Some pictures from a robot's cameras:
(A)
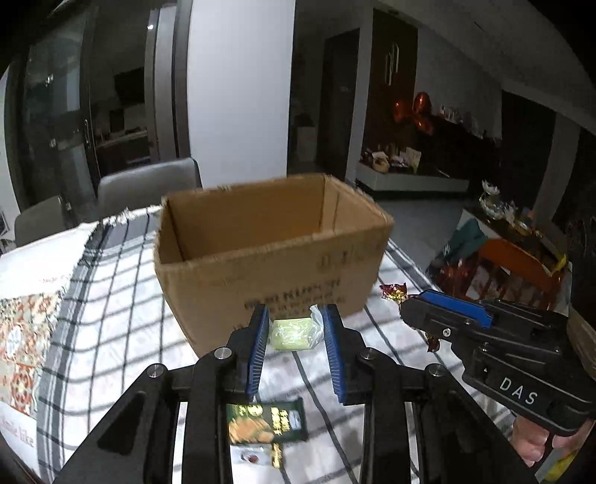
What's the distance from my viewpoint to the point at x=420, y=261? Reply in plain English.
I'd say 1.606m.
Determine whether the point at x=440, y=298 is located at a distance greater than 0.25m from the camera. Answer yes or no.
No
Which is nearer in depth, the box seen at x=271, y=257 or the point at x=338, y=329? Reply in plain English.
The point at x=338, y=329 is closer to the camera.
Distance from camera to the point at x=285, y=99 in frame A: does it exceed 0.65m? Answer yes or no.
Yes
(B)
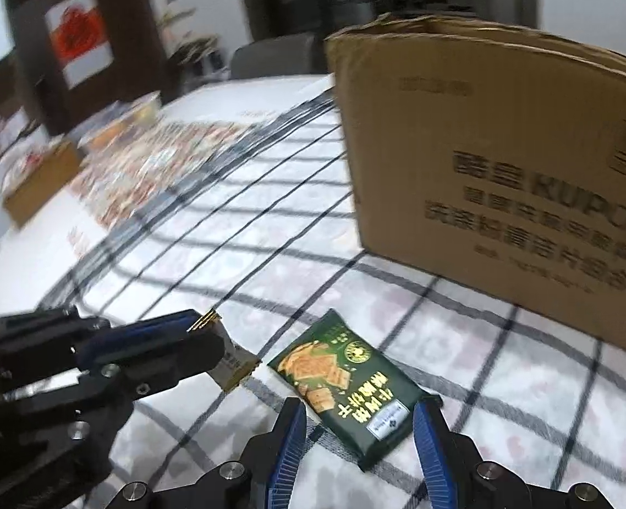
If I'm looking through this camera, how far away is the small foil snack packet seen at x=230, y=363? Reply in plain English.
Somewhere near 0.145m.
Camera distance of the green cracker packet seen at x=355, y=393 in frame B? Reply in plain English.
0.156m, roughly.
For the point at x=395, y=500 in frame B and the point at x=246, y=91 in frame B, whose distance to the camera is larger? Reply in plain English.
The point at x=246, y=91 in frame B is the farther one.
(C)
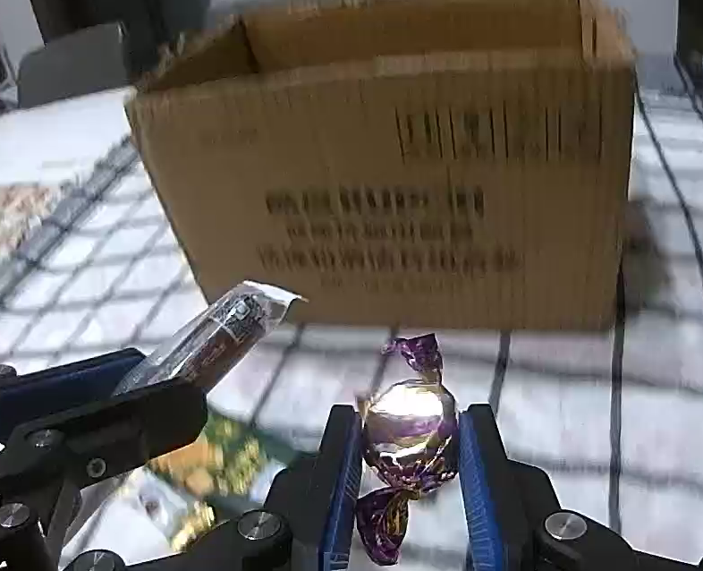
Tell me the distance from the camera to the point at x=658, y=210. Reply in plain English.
Maybe 0.335m.
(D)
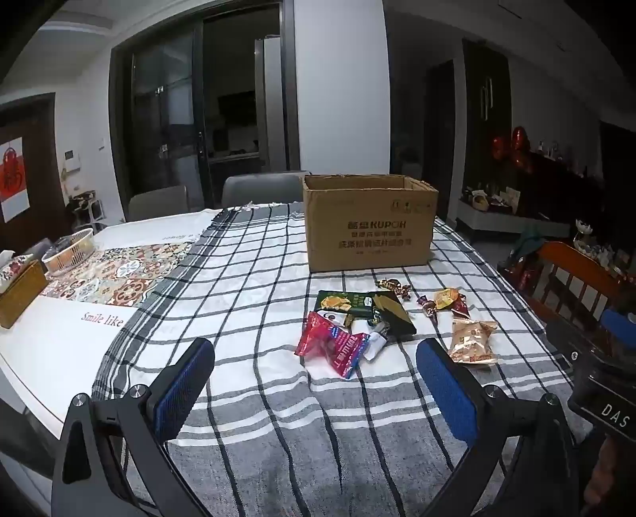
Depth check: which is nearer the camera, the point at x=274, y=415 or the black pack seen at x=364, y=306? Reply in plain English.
Closer: the point at x=274, y=415
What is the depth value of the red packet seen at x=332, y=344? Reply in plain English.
It's roughly 0.264m from the lens.
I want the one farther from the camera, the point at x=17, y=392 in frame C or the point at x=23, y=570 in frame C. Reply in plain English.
The point at x=17, y=392 in frame C sits farther back.
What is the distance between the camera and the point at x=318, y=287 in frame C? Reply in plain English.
Looks like 0.296m.
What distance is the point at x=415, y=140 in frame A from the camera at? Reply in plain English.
About 2.244m from the camera.
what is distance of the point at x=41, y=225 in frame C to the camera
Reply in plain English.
Roughly 0.524m.
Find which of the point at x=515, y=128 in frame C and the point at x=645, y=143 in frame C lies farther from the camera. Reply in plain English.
The more distant is the point at x=645, y=143 in frame C.
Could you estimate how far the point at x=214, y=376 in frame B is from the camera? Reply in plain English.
Roughly 0.146m.
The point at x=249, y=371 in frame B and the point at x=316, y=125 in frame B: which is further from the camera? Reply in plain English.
That's the point at x=316, y=125 in frame B.
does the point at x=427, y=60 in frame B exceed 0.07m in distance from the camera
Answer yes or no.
Yes
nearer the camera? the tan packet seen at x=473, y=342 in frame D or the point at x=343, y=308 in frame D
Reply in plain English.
The tan packet seen at x=473, y=342 in frame D is in front.
